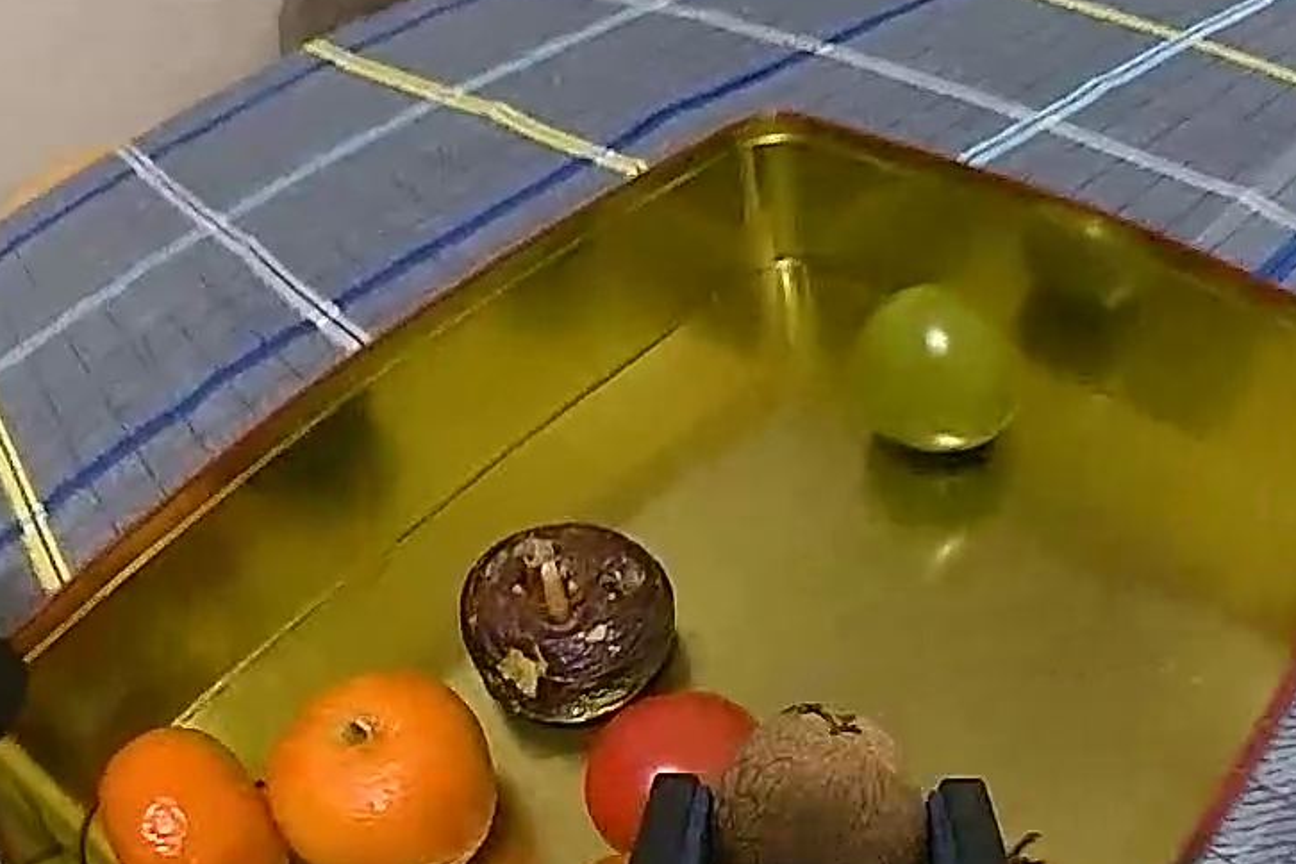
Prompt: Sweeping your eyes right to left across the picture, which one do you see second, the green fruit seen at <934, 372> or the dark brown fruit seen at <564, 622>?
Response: the dark brown fruit

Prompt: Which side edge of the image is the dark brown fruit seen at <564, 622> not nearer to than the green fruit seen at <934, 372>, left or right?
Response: right

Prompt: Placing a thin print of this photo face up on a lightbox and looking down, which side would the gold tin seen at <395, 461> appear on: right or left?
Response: left

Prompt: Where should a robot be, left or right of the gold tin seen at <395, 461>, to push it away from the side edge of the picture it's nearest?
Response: left

